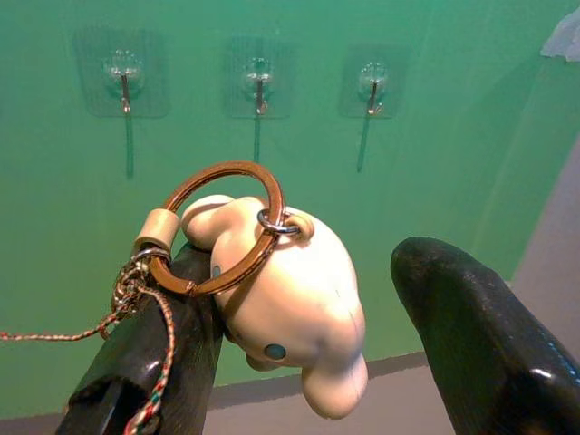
Camera distance of pixel (494,120)? Round it.
0.34 metres
Pixel (535,81) is how far from pixel (205,137)? Round it.
0.29 metres
How much distance separates the camera from pixel (31,143)? Round it.
0.25 metres
Which is closer: pixel (205,137), pixel (430,212)?
Pixel (205,137)
In terms of distance to the camera, which is greater: pixel (157,263) or pixel (535,81)?
Pixel (535,81)
